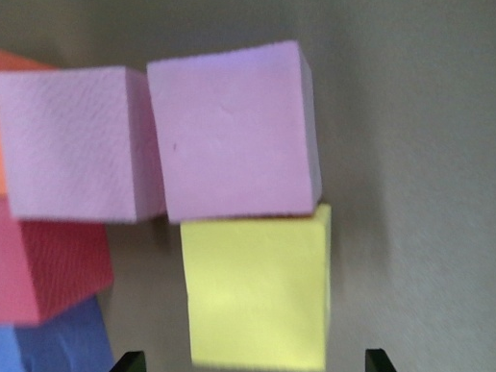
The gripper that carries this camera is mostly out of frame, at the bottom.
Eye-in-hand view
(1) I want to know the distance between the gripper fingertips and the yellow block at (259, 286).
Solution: 3.7 centimetres
